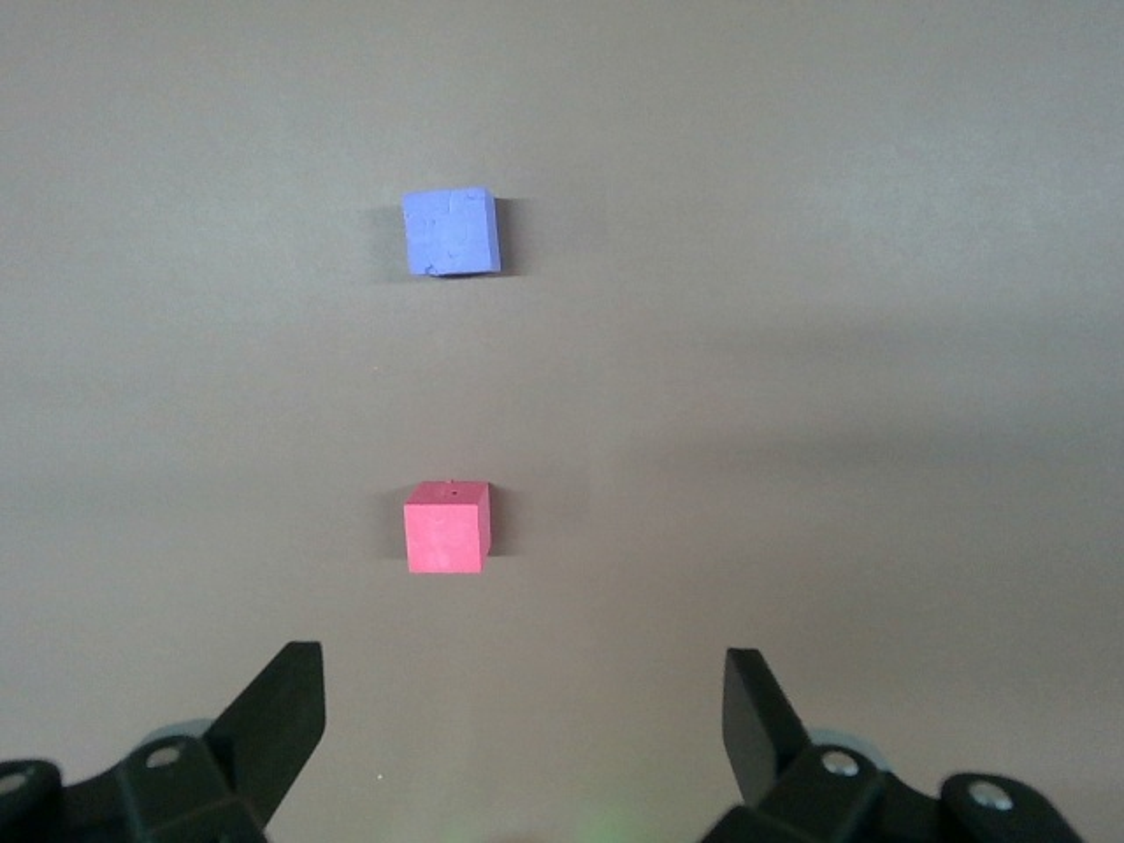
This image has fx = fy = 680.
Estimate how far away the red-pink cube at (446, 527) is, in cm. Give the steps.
Real size: about 7.7 cm
Endpoints: (446, 482), (446, 573)
Size in the image = 573 - 482 = 91 px
Depth = focal length * real size / size in the image = 680 * 7.7 / 91 = 57.5 cm
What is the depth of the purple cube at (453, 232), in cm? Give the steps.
Real size: about 6.8 cm
Endpoints: (405, 236), (497, 229)
Size in the image = sqrt((497 - 405)^2 + (236 - 229)^2) = 92 px
Depth = focal length * real size / size in the image = 680 * 6.8 / 92 = 50.3 cm
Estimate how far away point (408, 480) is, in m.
0.598
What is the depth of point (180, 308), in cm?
56.9
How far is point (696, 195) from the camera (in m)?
0.541
